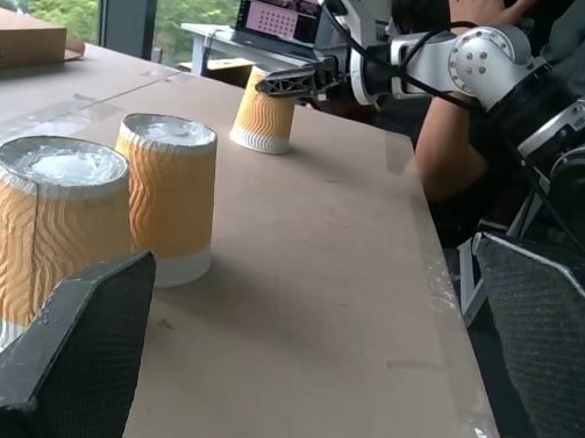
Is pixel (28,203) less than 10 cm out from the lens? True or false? false
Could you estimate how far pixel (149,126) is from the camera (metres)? 0.24 m
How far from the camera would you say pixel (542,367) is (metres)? 0.07 m
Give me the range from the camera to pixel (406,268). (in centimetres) 35 cm
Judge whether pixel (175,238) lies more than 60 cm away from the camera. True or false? false
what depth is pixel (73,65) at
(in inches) 23 in
